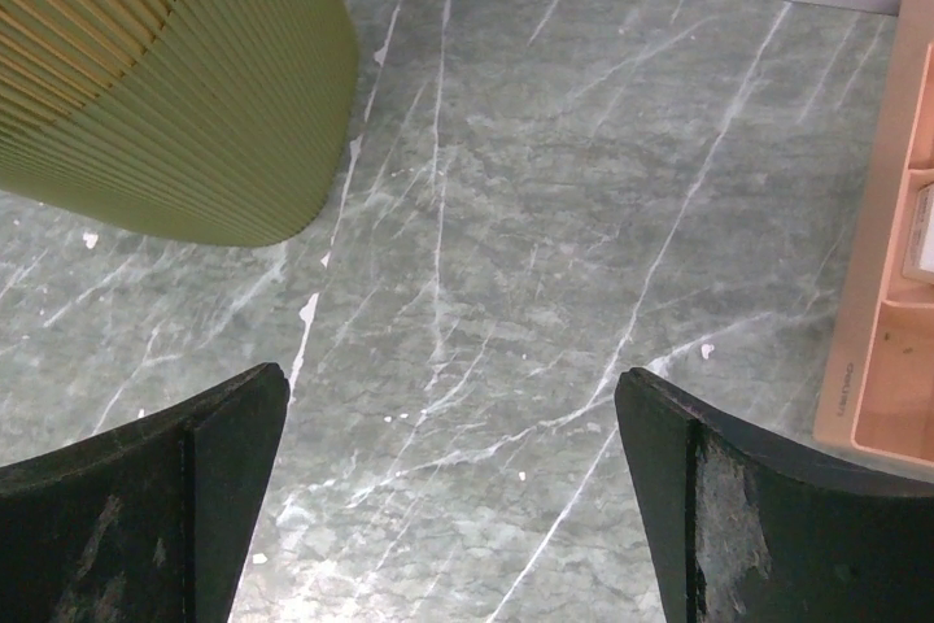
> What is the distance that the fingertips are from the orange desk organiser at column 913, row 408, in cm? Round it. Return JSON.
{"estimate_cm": 34}
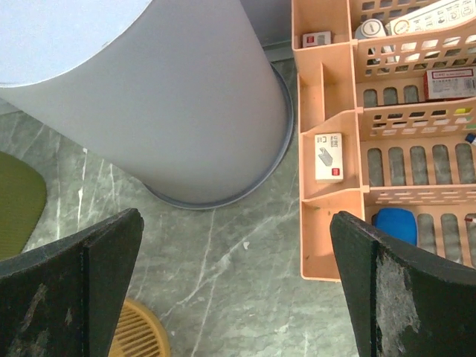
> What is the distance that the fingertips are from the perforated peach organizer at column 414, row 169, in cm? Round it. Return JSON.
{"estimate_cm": 30}
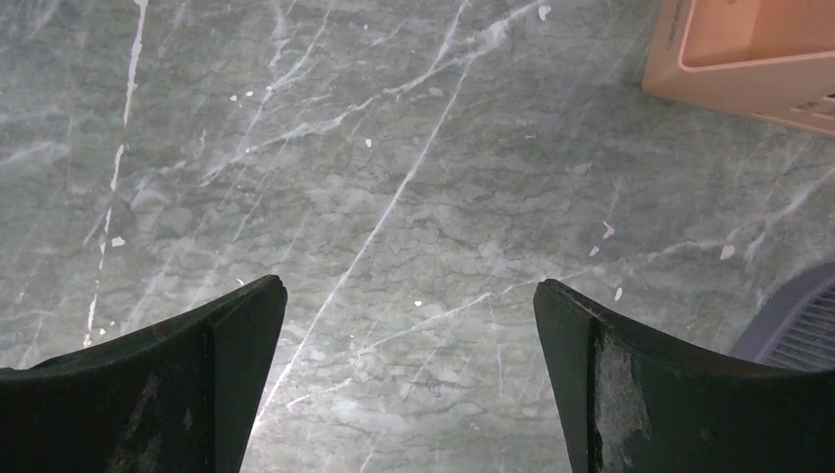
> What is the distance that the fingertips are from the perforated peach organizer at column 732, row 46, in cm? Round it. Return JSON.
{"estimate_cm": 27}
